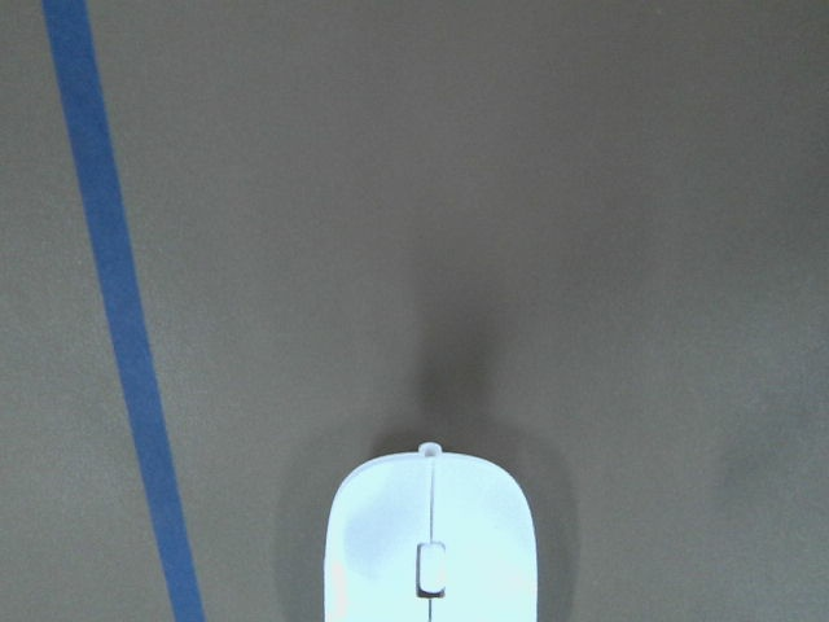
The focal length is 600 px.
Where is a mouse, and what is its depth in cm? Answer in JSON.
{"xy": [430, 537], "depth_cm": 15.6}
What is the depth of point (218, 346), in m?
0.17
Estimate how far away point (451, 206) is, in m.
0.15
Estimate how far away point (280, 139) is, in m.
0.15
